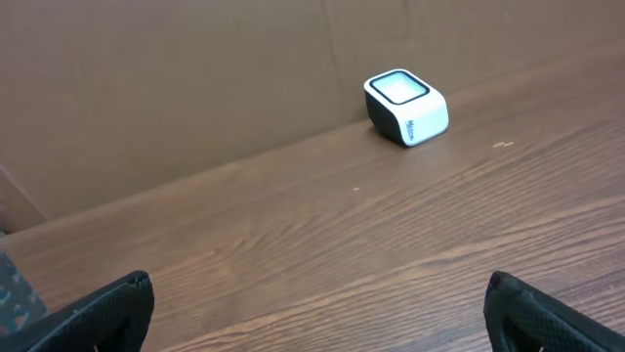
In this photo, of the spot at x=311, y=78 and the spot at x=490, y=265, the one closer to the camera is the spot at x=490, y=265.
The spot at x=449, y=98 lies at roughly 63 cm from the camera.
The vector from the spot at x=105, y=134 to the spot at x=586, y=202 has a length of 71 cm.
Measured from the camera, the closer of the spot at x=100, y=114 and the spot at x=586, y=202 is the spot at x=586, y=202.
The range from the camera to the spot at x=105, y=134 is 58 cm.
